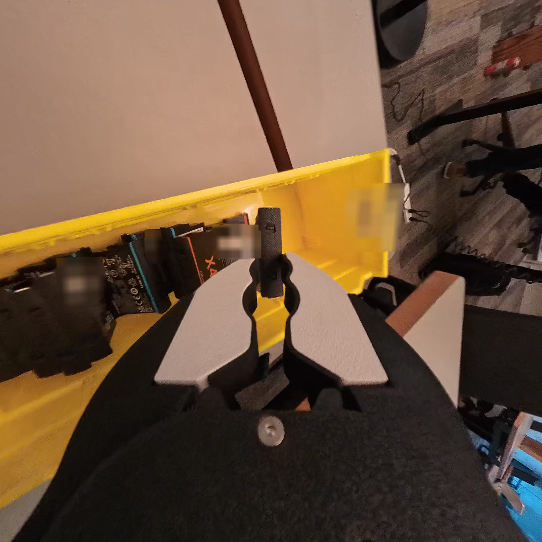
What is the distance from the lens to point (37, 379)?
149 millimetres

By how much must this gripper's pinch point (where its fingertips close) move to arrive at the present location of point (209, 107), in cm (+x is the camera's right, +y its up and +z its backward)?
(-5.2, 12.8, -4.7)

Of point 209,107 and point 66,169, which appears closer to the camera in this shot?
point 66,169

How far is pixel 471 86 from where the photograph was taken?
1.524 metres

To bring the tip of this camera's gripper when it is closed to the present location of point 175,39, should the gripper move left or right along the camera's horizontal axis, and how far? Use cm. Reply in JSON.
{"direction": "left", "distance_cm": 7.1}

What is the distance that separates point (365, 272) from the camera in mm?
213

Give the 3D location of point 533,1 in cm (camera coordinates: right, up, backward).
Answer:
(191.1, 196.2, -165.4)

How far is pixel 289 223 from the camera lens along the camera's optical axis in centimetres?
26.0

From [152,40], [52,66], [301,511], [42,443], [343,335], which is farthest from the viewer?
[152,40]

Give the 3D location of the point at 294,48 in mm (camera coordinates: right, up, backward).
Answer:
(22, 208, -213)

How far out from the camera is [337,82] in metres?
0.246

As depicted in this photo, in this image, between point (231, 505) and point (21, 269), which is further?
point (21, 269)

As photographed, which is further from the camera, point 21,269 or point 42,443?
point 21,269

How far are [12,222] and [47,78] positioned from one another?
0.094 metres

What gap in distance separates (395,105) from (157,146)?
1.501 m

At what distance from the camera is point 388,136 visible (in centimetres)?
124.2

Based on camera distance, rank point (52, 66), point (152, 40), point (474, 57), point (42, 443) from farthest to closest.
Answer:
point (474, 57) > point (152, 40) > point (52, 66) > point (42, 443)

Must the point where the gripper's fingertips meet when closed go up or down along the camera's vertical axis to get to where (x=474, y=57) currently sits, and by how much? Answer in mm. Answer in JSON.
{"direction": "up", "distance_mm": 1361}

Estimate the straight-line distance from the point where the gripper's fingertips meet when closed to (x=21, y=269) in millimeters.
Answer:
160

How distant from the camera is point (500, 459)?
2.313m

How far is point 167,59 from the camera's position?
169 millimetres

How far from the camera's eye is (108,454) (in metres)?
0.049

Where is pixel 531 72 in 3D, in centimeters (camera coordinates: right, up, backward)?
(221.9, 168.6, -193.4)

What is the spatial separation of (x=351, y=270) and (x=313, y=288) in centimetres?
13.5

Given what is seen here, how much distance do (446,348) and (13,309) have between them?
1.611ft

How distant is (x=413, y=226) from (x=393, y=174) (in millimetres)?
464

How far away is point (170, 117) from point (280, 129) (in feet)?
0.339
